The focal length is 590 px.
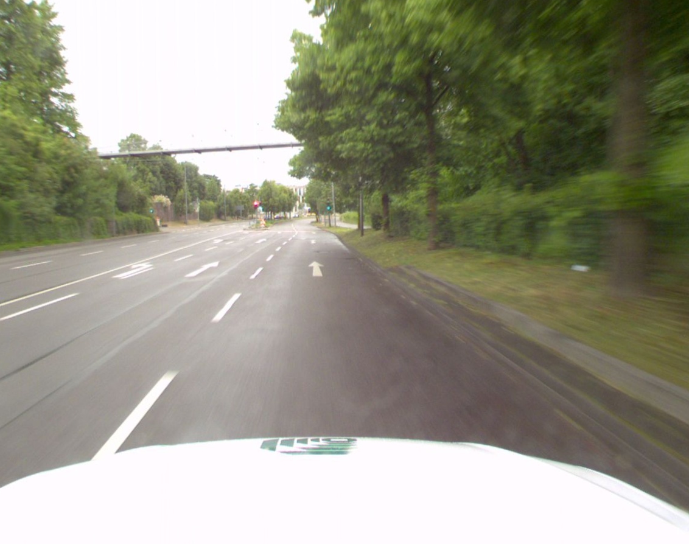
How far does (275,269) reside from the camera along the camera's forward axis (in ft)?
57.3

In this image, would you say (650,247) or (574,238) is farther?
(574,238)

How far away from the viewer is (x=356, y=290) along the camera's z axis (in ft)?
40.9

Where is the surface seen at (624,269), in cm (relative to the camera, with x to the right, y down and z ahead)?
(309, -6, 688)

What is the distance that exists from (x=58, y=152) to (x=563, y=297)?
106ft

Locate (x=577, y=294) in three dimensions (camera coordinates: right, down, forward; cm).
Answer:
(284, 25, 760)

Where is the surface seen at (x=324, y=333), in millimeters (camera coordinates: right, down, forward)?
(-295, 773, 7844)

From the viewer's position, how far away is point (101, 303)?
34.5ft

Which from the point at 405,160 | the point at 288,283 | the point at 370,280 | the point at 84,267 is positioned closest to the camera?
the point at 288,283

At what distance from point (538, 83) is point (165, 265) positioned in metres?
13.8

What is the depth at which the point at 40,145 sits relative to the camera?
1170 inches

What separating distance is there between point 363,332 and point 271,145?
126ft

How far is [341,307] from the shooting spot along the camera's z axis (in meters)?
9.94

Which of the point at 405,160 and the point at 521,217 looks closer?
the point at 521,217

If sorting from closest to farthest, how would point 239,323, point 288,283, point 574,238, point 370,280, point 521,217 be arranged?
point 239,323
point 574,238
point 521,217
point 288,283
point 370,280

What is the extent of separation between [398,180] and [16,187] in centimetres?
1702

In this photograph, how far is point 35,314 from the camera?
9.37 meters

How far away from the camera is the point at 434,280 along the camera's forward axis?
1152 centimetres

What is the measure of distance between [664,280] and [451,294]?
3387 millimetres

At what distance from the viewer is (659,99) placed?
18.8m

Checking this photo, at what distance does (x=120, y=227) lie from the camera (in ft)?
140

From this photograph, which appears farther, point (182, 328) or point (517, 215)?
point (517, 215)

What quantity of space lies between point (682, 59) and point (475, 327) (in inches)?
667
